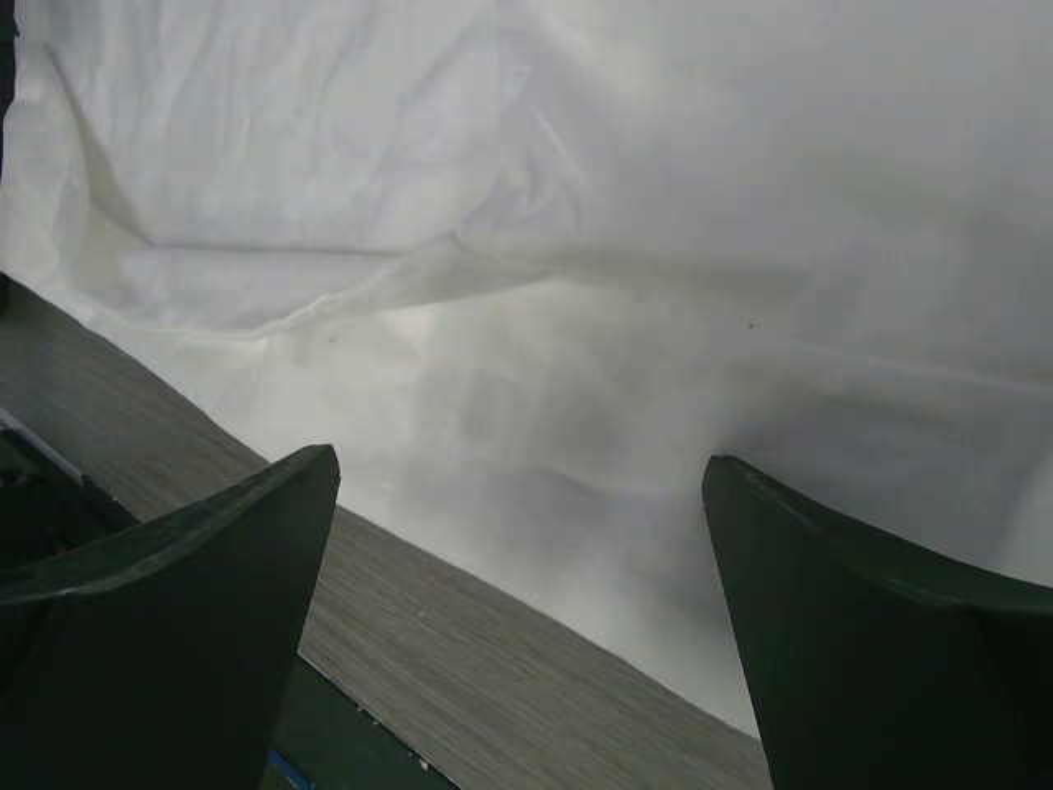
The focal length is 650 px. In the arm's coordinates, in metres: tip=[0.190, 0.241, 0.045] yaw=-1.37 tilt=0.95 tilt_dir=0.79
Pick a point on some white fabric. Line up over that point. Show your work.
White fabric: pixel (535, 254)
Spot straight below the gripper: (577, 453)
Gap right in the image ~ -0.015 m
Gap up in the image ~ 0.052 m
Image right, in the arm's axes = (cos(yaw), sin(yaw)) = (cos(-1.37), sin(-1.37)) = (0.199, -0.980)
Image up, in the arm's axes = (-sin(yaw), cos(yaw)) = (0.980, 0.199)
Move = gap right * image right + gap up * image up = -0.015 * (0.199, -0.980) + 0.052 * (0.980, 0.199) = (0.048, 0.025) m
New position = tip + move = (0.190, 0.241) + (0.048, 0.025) = (0.238, 0.266) m
Distance to move = sqrt(0.048**2 + 0.025**2) = 0.054 m
Lined up before moving (within 0.02 m)? 0.054 >= 0.02, so no
